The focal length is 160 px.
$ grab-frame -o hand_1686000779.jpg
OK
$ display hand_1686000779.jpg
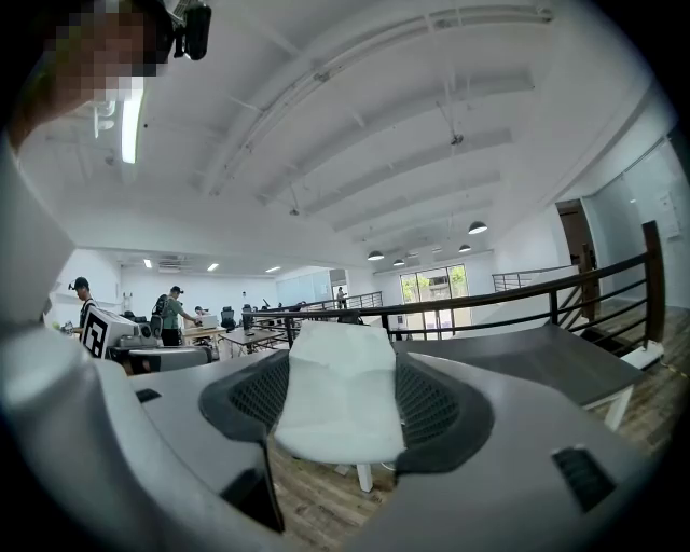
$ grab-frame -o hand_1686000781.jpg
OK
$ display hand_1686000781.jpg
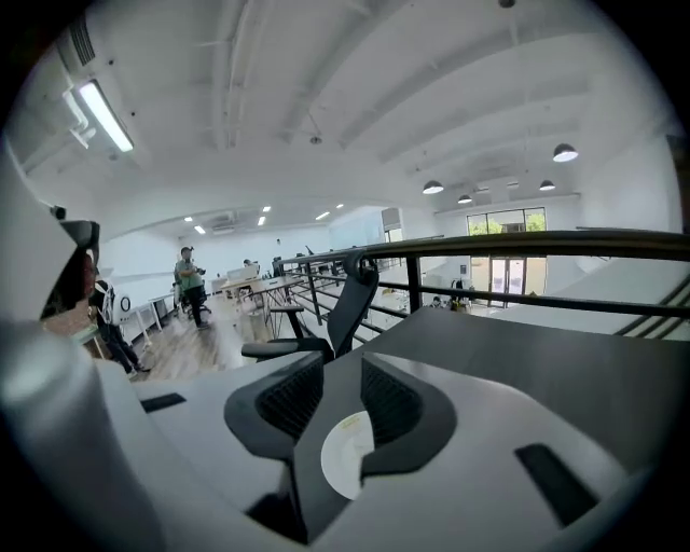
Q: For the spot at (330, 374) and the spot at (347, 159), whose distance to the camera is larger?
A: spot at (347, 159)
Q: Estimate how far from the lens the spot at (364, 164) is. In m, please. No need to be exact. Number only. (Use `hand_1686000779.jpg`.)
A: 3.2
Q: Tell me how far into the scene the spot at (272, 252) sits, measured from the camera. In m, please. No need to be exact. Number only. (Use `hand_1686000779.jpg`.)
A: 3.9
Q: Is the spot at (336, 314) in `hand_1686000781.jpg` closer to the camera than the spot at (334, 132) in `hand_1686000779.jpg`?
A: Yes
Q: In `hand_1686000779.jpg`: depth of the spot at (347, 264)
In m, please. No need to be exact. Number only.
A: 6.4
